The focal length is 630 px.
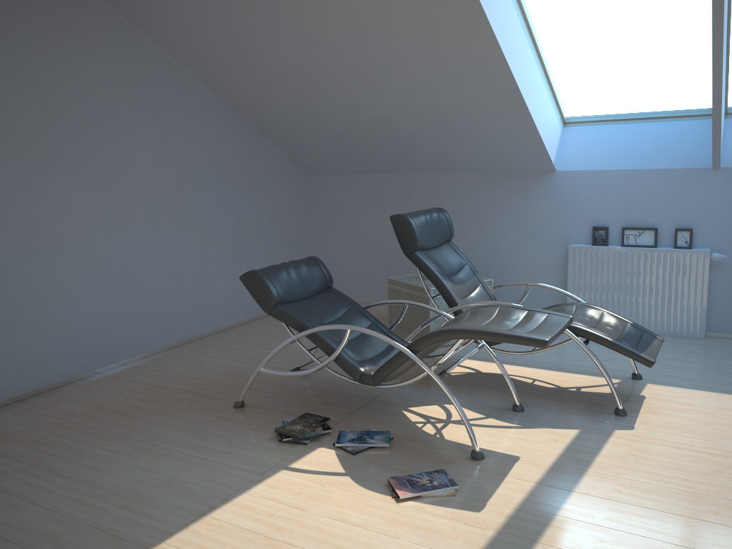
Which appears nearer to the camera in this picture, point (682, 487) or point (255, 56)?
point (682, 487)

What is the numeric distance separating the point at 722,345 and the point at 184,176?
4.98 metres

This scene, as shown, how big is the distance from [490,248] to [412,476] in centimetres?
374

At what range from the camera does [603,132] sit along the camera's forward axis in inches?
239

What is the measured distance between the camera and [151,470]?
347 centimetres

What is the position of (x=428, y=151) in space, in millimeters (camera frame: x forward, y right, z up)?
(6326, 624, 1223)

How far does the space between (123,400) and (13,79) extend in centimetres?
237

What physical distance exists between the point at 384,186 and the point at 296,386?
308cm

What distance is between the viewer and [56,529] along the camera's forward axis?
291 cm

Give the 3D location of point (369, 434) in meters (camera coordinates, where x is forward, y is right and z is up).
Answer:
(3.77, 0.02, -0.95)

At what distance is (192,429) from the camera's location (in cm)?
399

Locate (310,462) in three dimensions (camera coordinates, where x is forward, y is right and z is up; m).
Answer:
(3.50, -0.31, -1.04)

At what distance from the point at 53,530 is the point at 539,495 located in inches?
90.0

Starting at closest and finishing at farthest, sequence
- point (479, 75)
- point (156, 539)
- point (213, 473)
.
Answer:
point (156, 539)
point (213, 473)
point (479, 75)

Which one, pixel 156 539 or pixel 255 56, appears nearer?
pixel 156 539

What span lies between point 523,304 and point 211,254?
3191 mm

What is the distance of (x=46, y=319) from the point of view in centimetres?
474

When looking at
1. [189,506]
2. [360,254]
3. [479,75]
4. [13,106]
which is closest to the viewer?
[189,506]

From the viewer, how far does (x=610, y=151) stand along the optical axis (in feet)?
19.5

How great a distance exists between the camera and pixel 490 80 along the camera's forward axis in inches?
194

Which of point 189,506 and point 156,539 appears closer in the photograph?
point 156,539

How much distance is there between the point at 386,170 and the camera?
6.97 m

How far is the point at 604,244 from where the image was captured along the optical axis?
5.98 m
